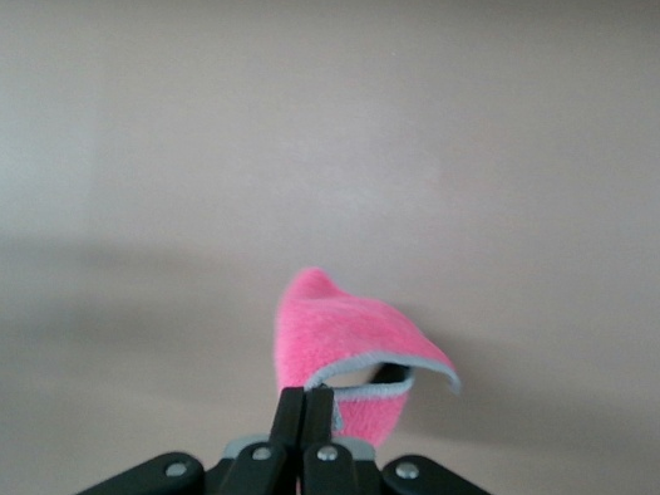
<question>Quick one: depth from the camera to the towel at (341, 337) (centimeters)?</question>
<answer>17.6 centimeters.</answer>
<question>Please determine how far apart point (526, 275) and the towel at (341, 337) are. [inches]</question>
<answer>Looks like 16.2 inches.</answer>
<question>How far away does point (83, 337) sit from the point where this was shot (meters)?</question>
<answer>0.649 meters from the camera.</answer>
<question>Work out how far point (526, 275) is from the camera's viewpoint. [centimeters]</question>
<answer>52.9 centimeters from the camera.</answer>
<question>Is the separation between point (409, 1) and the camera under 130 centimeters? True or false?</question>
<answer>true</answer>
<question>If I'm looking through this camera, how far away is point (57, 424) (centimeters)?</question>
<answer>I'd estimate 65.3 centimeters.</answer>
